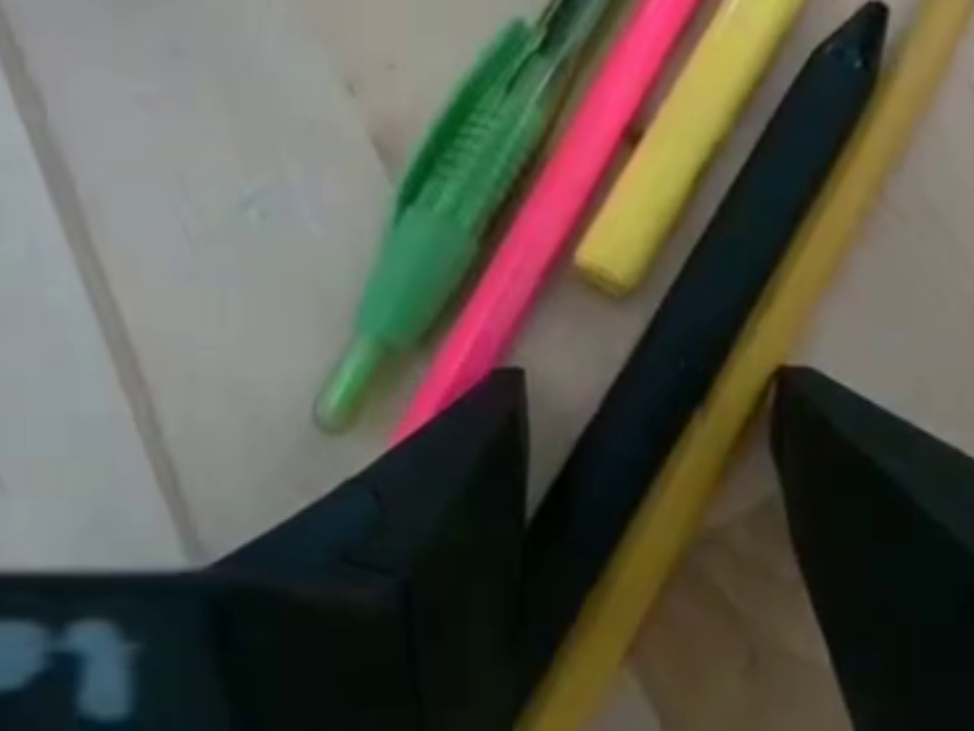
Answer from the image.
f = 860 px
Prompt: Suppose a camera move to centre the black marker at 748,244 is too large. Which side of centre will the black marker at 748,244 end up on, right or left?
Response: left

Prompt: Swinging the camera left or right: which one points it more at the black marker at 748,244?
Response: right

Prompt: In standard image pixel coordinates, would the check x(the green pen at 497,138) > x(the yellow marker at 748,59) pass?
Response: no

